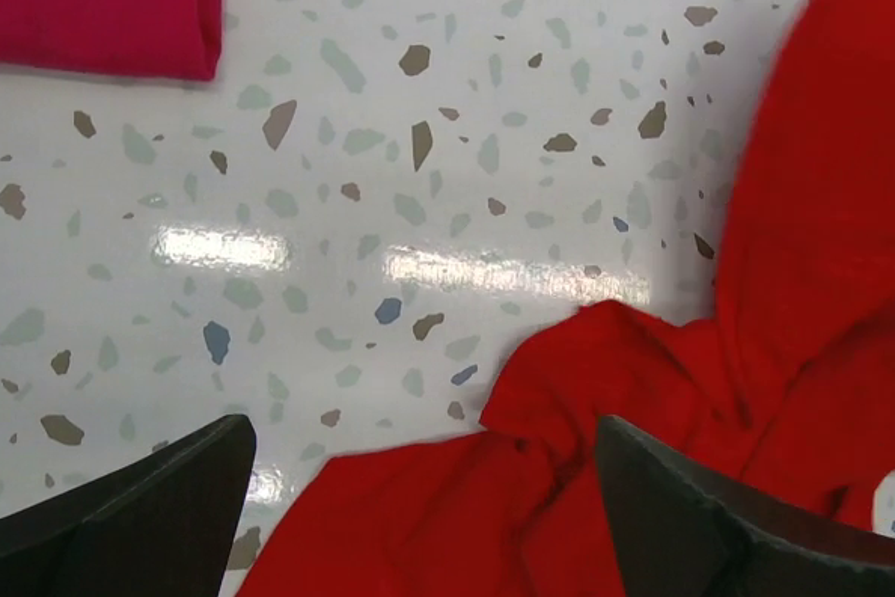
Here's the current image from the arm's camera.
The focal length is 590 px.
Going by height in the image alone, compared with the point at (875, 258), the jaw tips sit lower.
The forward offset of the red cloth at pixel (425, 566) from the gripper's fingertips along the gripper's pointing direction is 4 centimetres.
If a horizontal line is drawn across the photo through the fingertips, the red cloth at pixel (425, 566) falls below it.
